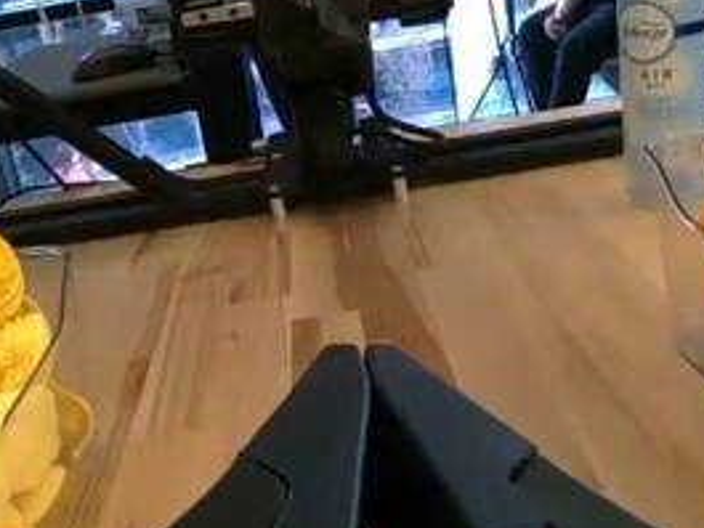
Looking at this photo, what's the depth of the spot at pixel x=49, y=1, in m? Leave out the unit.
3.478

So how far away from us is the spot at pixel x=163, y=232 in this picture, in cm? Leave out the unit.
75.2

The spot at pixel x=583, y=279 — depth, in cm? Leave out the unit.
55.8

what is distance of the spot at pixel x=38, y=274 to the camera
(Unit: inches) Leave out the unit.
27.5

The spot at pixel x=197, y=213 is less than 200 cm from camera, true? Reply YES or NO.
YES.

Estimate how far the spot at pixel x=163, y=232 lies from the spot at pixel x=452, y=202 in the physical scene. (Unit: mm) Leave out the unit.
251

